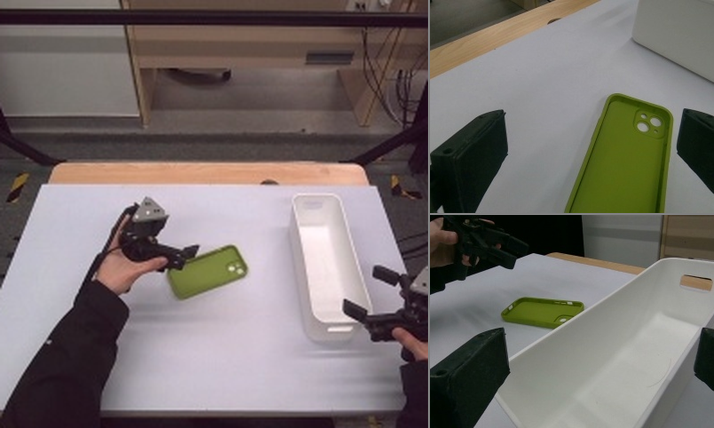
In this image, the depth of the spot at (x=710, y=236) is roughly one hundred fifteen centimetres.
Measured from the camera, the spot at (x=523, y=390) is sixteen centimetres away.
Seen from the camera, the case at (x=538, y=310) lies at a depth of thirty-nine centimetres.
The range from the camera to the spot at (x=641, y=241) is one hundred forty-two centimetres.
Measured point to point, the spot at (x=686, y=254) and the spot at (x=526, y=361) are one hundred fifty-one centimetres apart.
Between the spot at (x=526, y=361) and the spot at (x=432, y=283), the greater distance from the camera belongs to the spot at (x=432, y=283).
